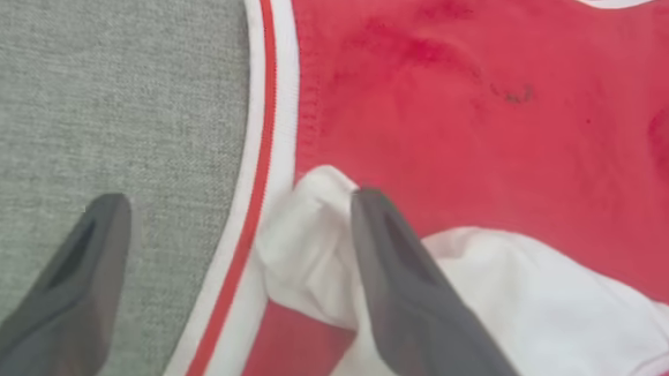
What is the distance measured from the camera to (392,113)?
0.590 ft

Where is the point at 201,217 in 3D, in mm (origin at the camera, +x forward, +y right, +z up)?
(148, -35, -8)

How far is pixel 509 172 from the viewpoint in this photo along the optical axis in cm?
19.1

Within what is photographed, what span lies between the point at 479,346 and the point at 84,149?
112 mm

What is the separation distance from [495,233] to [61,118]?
0.388 feet

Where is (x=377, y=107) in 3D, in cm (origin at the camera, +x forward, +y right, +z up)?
(17.9, 1.3, 2.5)

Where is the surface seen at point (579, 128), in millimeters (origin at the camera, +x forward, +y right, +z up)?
(214, 87, 22)

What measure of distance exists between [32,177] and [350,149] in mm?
88

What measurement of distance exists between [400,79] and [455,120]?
0.071 feet

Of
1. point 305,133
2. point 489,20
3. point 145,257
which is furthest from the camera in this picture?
point 489,20

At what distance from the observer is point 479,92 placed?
199mm

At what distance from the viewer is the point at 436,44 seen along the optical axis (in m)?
0.194

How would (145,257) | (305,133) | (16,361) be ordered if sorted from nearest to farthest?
1. (16,361)
2. (145,257)
3. (305,133)

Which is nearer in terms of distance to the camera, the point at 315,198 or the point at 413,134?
the point at 315,198

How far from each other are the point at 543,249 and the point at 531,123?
0.069 meters

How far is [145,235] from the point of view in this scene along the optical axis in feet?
0.456

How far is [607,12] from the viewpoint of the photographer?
0.810ft

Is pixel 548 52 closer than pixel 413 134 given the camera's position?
No

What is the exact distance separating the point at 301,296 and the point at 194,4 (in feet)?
0.334

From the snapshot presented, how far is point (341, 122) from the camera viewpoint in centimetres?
17.4

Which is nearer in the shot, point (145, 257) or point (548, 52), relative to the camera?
point (145, 257)

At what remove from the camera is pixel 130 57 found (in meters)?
0.161

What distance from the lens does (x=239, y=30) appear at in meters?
0.182
